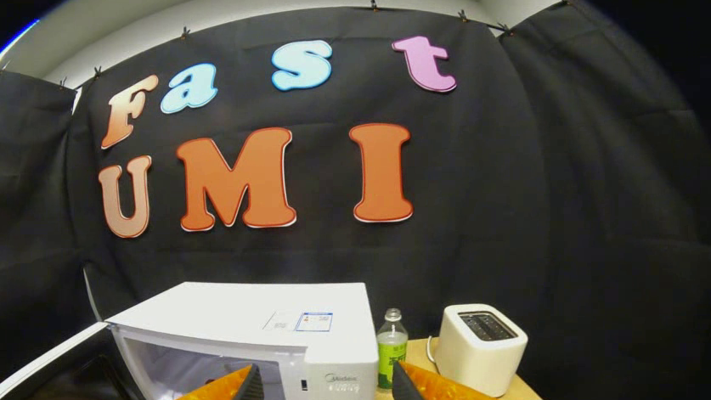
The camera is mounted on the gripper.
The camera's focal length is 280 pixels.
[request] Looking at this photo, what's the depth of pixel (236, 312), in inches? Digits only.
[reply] 13.7
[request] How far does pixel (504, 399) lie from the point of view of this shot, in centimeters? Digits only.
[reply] 32.5
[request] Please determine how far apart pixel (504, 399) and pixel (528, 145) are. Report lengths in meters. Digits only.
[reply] 0.809
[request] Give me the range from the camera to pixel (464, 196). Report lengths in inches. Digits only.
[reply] 29.0
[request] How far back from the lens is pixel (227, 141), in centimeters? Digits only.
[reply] 71.5
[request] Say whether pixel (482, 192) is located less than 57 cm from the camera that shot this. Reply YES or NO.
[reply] NO.
